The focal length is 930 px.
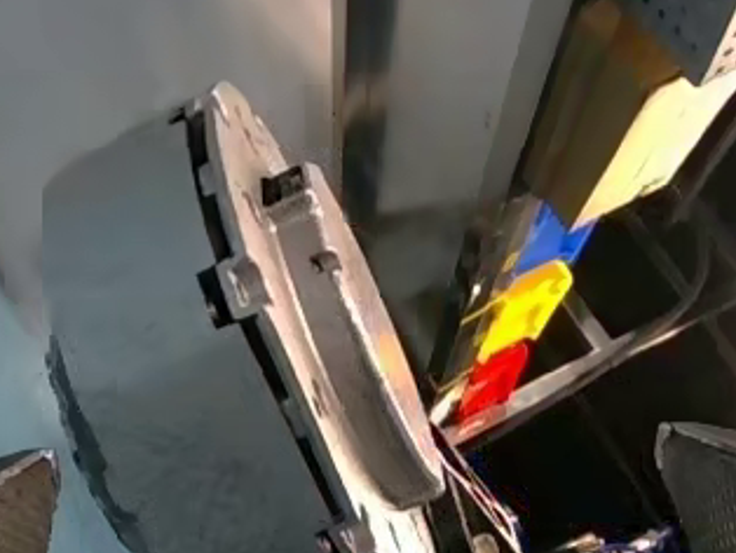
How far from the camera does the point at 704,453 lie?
0.333 feet

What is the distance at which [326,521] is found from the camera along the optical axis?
0.107 m

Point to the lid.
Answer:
(326, 371)

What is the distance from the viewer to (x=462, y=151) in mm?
920

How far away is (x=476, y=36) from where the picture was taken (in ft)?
2.786
